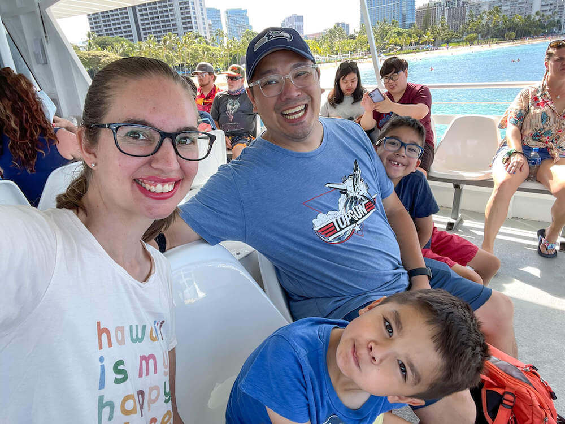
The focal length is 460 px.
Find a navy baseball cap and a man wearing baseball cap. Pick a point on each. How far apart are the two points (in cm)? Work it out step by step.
Navy baseball cap: pixel (274, 44), depth ≈ 140.4 cm
Man wearing baseball cap: pixel (235, 112), depth ≈ 372.4 cm
Difference in the image plane ≈ 46.0 cm
Depth difference = 372.4 - 140.4 = 232.0 cm
Distance = sqrt(difference in the image plane^2 + depth difference^2) = sqrt(46.0^2 + 232.0^2) = 236.5 cm
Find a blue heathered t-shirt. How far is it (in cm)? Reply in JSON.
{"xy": [309, 219], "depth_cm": 135.2}
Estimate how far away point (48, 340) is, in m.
0.878
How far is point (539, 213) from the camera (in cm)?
271.0
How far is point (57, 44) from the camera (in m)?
4.918
